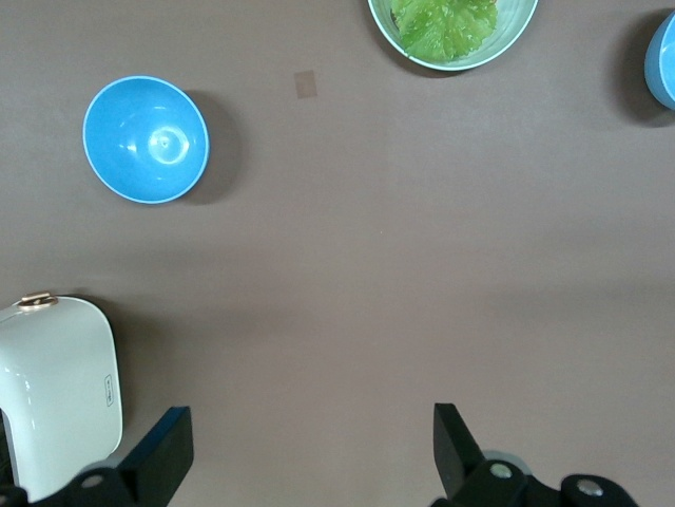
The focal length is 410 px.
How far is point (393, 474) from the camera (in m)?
0.599
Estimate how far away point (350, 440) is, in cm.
58.6
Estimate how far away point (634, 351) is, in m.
0.572
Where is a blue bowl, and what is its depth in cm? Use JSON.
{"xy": [143, 131], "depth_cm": 48.3}
